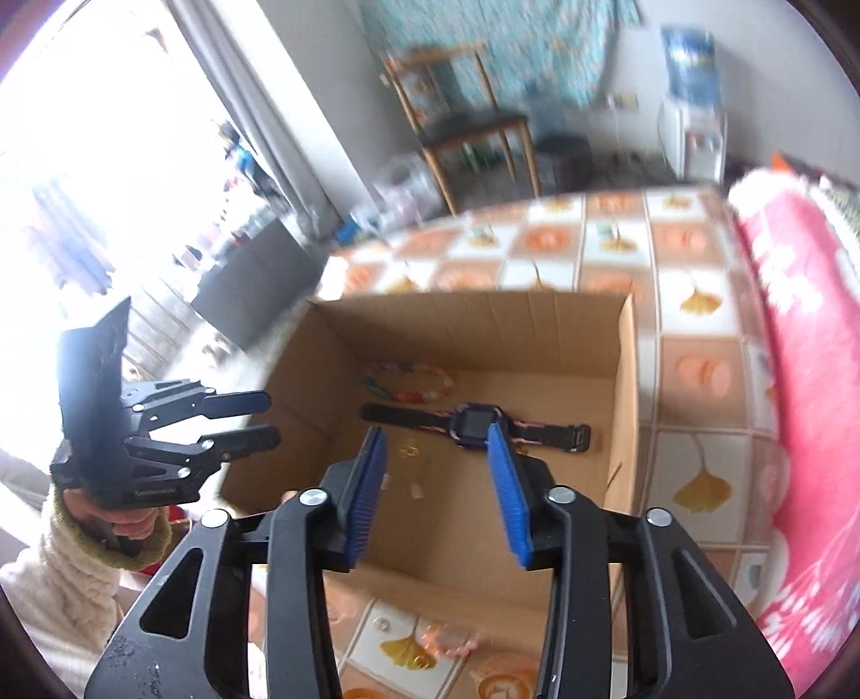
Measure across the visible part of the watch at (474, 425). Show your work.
Physical size ≈ 4.0 cm
Edges: (474, 448), (476, 403)
Apparent size = √((476 - 474)² + (448 - 403)²) = 45 px
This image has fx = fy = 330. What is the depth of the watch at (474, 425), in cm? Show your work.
Distance from the camera = focal length × physical size / apparent size = 330 × 4.0 / 45 = 29.3 cm
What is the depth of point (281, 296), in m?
1.386
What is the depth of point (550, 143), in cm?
113.1
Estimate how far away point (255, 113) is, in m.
1.055
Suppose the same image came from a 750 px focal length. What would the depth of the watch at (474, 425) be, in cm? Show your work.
Distance from the camera = focal length × physical size / apparent size = 750 × 4.0 / 45 = 66.7 cm
